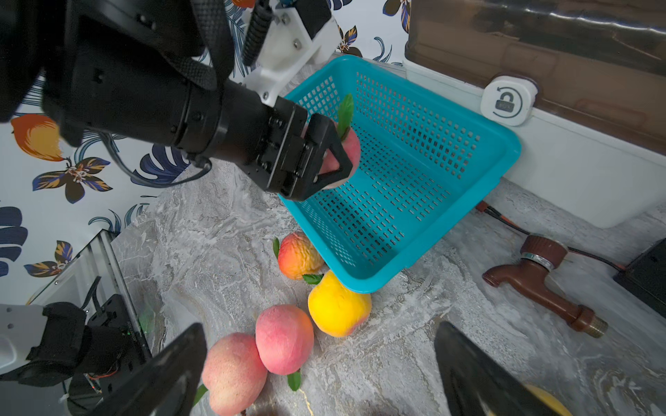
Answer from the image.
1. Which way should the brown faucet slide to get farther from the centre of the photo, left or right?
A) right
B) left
A) right
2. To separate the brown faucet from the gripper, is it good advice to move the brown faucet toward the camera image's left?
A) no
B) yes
A) no
